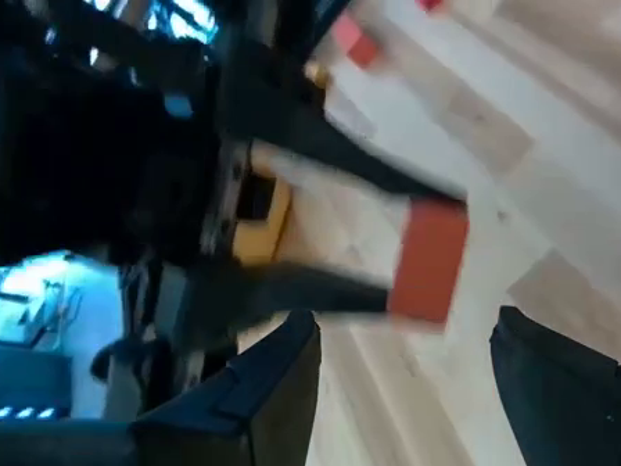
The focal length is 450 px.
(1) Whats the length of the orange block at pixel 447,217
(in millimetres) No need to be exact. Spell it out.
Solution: Thirty-five millimetres.
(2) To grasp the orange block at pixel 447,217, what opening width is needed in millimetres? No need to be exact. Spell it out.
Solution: Fifteen millimetres.
